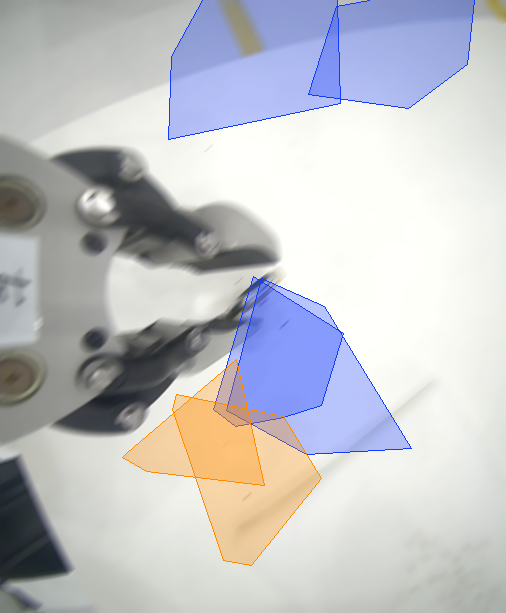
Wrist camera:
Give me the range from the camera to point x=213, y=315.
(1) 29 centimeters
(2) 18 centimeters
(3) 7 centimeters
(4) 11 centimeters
(2)
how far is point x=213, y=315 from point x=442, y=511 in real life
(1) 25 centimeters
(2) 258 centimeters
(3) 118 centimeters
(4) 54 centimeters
(1)
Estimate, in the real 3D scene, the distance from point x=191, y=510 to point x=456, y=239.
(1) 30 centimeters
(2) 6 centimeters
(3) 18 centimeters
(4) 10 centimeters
(1)
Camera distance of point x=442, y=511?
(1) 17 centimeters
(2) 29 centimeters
(1)
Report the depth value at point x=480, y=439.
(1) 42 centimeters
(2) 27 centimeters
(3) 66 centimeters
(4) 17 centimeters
(4)
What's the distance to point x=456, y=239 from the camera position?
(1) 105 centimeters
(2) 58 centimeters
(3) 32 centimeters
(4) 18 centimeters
(4)
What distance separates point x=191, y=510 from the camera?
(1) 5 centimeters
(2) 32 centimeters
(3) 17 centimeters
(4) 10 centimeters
(3)
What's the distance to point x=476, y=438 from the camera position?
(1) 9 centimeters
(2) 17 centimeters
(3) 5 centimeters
(2)
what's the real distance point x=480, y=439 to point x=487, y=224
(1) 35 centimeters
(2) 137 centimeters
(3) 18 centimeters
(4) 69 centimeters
(3)
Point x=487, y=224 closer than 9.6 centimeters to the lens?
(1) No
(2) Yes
(1)
